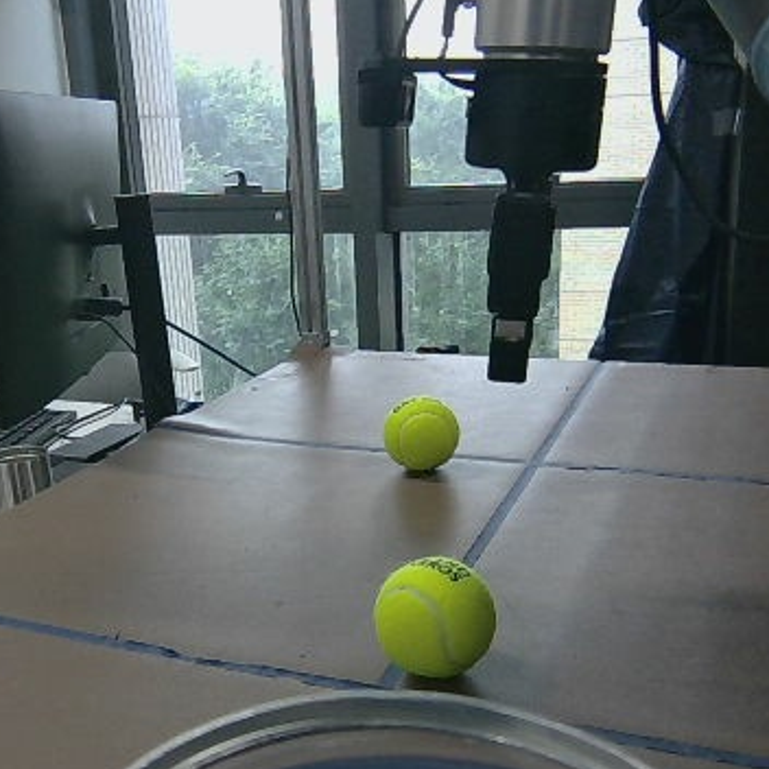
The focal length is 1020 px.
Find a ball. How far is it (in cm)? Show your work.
Pixel: (433, 612)
Edges: (374, 618), (494, 618)
Span in pixels = 494 − 374 = 120 px
Real span ≈ 6.5 cm
Depth = focal length × real span / span in pixels = 1020 × 6.5 / 120 = 55.2 cm
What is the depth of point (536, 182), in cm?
50.5
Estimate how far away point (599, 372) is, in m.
1.21
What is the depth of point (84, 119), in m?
1.18
